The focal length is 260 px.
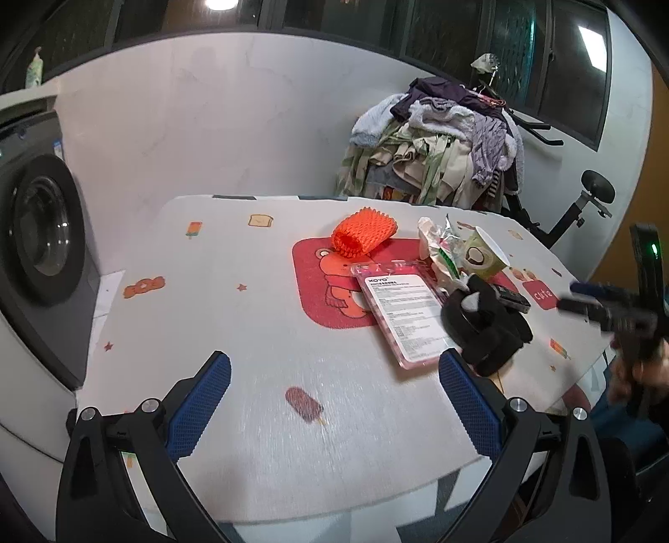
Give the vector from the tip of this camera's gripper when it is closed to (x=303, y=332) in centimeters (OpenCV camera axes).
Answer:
(-2.9, 2.2, 13.1)

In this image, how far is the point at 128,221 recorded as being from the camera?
83.0 cm

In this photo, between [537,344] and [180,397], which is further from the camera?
[537,344]

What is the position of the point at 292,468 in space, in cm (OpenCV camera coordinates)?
(-3.1, 14.7, 15.6)

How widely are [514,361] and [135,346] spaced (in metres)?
0.44

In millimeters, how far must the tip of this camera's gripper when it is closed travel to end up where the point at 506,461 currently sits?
100

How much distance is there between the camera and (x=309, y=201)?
0.51m

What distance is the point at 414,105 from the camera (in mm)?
799

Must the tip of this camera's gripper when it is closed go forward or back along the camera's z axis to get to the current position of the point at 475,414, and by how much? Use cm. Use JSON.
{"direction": "back", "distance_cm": 5.9}

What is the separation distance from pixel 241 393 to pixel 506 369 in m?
0.29

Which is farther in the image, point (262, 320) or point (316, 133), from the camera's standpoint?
point (316, 133)

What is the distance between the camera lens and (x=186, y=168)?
2.788 feet

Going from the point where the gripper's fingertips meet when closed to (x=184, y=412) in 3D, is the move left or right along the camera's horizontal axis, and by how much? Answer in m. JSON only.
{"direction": "left", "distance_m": 0.049}

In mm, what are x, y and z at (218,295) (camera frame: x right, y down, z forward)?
(-132, 21, 279)

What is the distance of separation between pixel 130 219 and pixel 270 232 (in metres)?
0.90

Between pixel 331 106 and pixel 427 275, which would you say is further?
pixel 331 106

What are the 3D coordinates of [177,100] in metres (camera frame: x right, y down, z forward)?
(-0.571, -0.657, 0.652)

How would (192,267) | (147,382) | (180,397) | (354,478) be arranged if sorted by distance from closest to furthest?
(180,397), (354,478), (147,382), (192,267)

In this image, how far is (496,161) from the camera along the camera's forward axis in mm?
755

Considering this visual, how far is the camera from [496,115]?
727 mm

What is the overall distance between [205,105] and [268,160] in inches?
14.62

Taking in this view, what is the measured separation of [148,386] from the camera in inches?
6.95

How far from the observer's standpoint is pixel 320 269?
0.34 metres

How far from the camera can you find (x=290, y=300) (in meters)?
0.29

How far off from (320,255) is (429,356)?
0.20m

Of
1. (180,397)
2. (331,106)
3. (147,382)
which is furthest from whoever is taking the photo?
(331,106)

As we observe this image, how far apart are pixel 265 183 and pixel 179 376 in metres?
1.02
